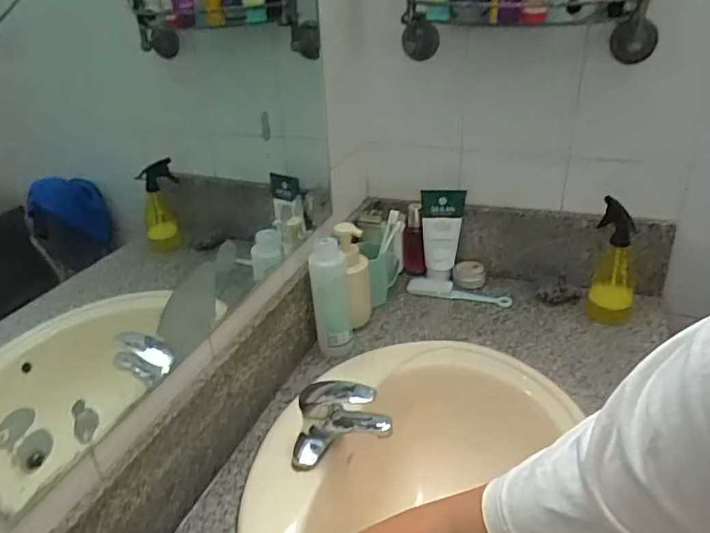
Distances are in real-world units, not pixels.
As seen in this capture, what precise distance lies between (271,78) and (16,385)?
2.279 feet

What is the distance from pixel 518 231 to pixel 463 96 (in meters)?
0.296

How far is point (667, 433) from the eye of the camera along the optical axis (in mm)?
264

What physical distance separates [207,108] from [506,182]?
61.8 centimetres

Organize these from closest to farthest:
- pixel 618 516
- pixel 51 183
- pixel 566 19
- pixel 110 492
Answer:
pixel 618 516 → pixel 110 492 → pixel 566 19 → pixel 51 183

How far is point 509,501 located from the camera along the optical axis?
0.337 meters

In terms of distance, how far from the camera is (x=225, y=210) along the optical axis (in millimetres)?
1279

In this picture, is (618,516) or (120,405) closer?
(618,516)

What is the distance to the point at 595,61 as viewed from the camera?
93.8 cm

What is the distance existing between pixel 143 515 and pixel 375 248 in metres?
0.631

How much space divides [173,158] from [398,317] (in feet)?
1.971

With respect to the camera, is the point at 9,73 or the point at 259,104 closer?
the point at 259,104

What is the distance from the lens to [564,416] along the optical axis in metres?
0.802

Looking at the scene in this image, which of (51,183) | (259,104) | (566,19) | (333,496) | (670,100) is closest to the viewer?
(333,496)

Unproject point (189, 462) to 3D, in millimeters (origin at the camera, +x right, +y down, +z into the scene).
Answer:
(-201, 239, 663)

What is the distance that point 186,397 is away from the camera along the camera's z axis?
0.654m

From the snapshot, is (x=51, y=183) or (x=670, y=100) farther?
(x=51, y=183)

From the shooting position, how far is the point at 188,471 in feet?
2.174

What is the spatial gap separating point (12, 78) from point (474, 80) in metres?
1.047

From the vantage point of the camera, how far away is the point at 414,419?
2.715 feet

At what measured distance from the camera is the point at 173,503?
2.124 feet

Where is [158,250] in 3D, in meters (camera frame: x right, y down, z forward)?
(-0.456, -0.037, 1.261)

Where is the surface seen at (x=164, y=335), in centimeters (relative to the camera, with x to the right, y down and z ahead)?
(-28.7, 10.3, 82.0)
